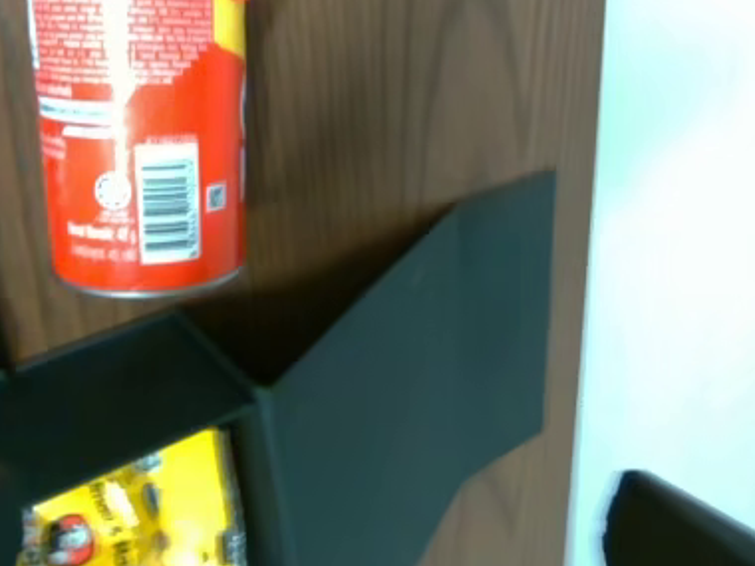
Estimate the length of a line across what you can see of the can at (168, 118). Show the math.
True size ≈ 6.1 cm
Opposite edges: (38, 118), (241, 118)
Size in pixels = 241 - 38 = 203 px
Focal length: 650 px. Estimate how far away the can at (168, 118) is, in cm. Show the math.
Distance = focal length * true size / size in pixels = 650 * 6.1 / 203 = 19.5 cm
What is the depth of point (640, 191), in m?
0.42
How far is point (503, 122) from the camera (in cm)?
35.3
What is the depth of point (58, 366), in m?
0.26
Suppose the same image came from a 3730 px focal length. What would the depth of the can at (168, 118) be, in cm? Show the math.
Distance = focal length * true size / size in pixels = 3730 * 6.1 / 203 = 112.1 cm
